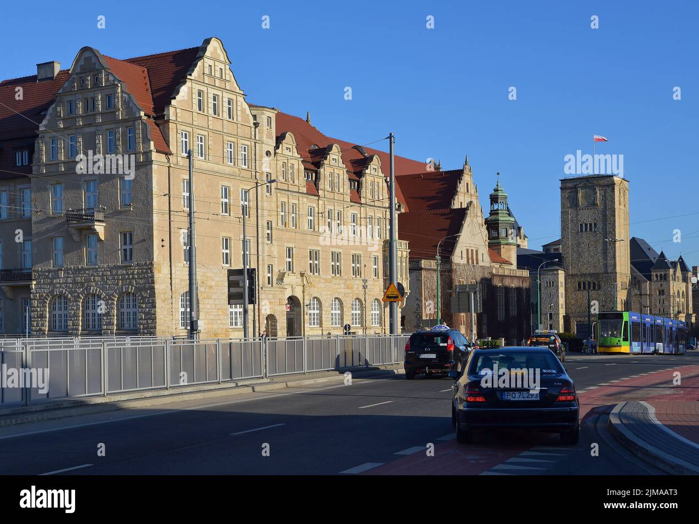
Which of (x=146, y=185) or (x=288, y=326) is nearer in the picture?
(x=146, y=185)

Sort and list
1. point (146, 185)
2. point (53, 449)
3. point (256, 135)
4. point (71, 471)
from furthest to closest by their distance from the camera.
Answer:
1. point (256, 135)
2. point (146, 185)
3. point (53, 449)
4. point (71, 471)

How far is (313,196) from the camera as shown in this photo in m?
72.2

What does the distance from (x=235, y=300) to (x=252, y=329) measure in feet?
79.5

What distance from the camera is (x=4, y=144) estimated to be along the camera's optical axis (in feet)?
206

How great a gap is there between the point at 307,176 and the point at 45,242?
2353cm

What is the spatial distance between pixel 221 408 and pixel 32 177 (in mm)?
41249

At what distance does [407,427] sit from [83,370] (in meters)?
10.0

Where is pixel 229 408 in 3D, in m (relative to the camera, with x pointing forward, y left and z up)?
(21.50, 2.90, -3.55)

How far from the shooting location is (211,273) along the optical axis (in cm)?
5621

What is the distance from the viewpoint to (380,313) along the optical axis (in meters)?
79.0

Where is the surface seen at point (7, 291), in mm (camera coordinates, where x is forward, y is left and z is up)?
(59947, 23166, -1986)

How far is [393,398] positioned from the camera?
23.0 m

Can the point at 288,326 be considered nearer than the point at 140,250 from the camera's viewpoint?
No

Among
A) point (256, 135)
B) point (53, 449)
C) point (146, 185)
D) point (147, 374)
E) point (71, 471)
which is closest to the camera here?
point (71, 471)

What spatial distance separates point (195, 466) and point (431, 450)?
326 cm

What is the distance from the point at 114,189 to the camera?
179 feet

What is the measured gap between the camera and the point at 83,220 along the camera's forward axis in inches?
2161

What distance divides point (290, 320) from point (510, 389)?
57.4m

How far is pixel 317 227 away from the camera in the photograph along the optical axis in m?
72.1

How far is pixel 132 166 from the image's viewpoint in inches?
2098

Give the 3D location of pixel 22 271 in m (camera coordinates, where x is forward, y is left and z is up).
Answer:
(58.98, 21.77, -0.64)

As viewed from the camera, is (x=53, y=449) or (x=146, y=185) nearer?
(x=53, y=449)
